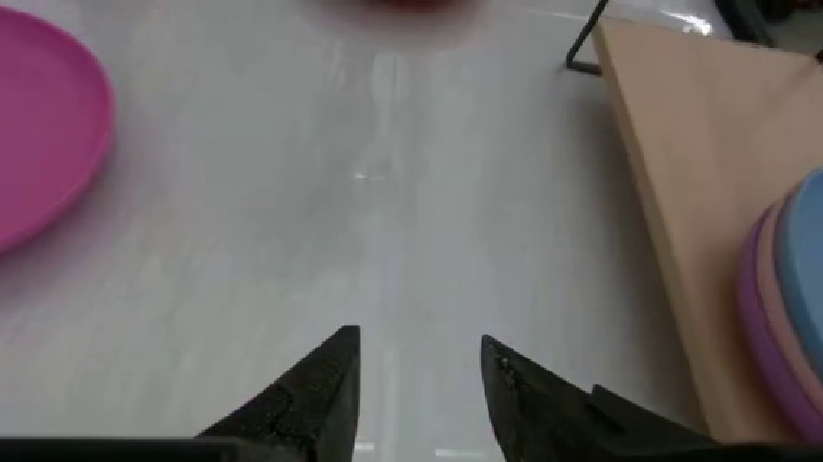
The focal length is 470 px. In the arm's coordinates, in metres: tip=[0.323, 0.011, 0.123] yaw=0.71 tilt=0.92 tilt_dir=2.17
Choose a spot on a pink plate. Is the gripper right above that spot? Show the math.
Pink plate: pixel (771, 340)
Going straight down, the gripper lands at: (351, 446)
Gap right in the picture: about 0.187 m
Gap up in the picture: about 0.040 m
Picture right, in the arm's axes = (cos(yaw), sin(yaw)) = (cos(0.71), sin(0.71)) = (0.758, 0.652)
Picture up, in the arm's axes = (-sin(yaw), cos(yaw)) = (-0.652, 0.758)
Move = gap right * picture right + gap up * picture up = 0.187 * (0.758, 0.652) + 0.040 * (-0.652, 0.758) = (0.116, 0.152) m
Goal = tip + move = (0.323, 0.011) + (0.116, 0.152) = (0.439, 0.163) m
Distance to move = sqrt(0.116^2 + 0.152^2) = 0.191 m
Lined up (within 0.02 m)? 0.191 >= 0.02, so no
